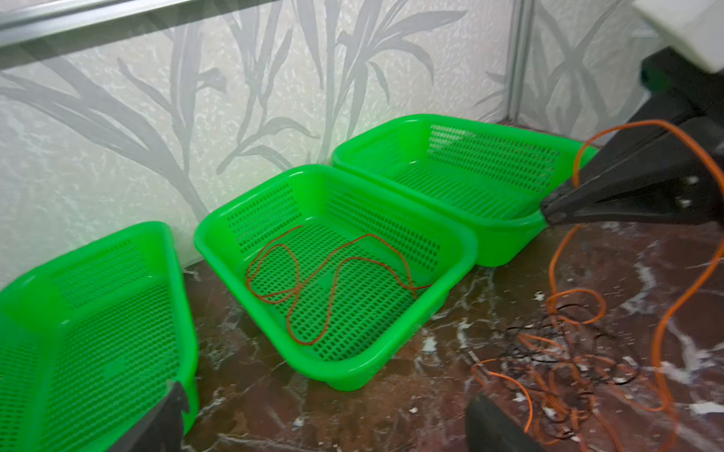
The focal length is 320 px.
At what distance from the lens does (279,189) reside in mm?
578

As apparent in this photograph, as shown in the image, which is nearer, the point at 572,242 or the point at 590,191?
the point at 590,191

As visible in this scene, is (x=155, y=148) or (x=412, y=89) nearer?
(x=155, y=148)

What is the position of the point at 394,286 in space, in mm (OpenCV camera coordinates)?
(44, 81, 473)

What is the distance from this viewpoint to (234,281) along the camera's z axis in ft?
1.232

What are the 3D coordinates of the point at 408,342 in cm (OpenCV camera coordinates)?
(5.5, 13.6, 40.7)

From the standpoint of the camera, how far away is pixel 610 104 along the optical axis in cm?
74.2

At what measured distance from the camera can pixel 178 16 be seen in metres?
0.451

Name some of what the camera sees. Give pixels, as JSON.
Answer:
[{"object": "single cable", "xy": [350, 254]}]

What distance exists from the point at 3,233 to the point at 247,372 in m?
0.433

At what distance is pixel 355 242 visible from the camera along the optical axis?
0.522 m

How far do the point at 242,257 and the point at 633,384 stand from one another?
1.720ft

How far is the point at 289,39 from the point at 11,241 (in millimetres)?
540

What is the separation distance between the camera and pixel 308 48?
0.577m

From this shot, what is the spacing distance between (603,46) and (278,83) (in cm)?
65.2

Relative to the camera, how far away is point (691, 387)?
345 mm

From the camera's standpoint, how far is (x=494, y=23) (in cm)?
78.6

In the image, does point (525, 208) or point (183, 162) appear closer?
point (183, 162)
